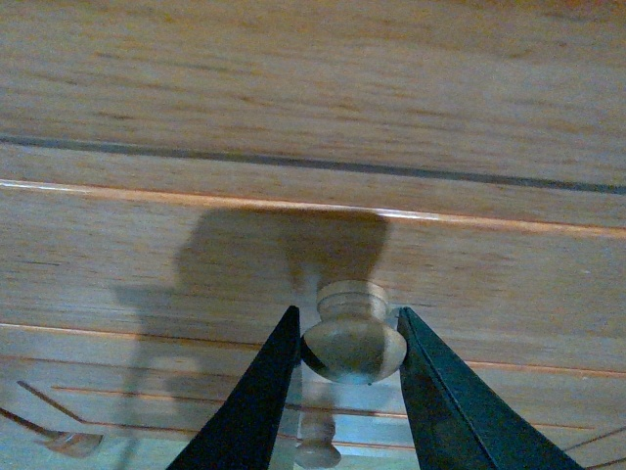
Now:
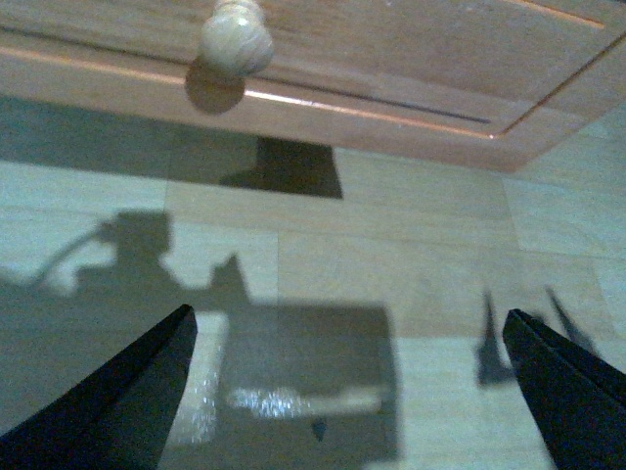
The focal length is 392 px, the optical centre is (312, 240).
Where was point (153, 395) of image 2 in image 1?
on the gripper
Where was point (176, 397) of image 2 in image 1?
on the gripper
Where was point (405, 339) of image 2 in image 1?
out of view
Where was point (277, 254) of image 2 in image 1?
out of view
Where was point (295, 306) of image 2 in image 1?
out of view
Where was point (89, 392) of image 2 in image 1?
on the gripper
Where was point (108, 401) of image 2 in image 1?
on the gripper
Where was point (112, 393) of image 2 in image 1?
on the gripper
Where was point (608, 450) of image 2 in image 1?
on the gripper
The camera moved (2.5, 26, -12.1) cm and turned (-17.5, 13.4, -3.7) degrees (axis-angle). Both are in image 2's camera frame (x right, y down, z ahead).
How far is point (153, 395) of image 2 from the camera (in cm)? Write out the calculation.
Match in image 1: it moves with the camera, so can't triangulate
Estimated depth ≈ 8.1 cm
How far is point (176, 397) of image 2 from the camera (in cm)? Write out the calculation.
Match in image 1: it moves with the camera, so can't triangulate
Estimated depth ≈ 9.2 cm
